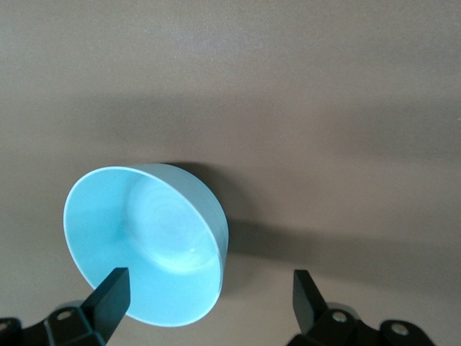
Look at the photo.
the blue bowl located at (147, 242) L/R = left
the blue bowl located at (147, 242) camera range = 23.3 centimeters
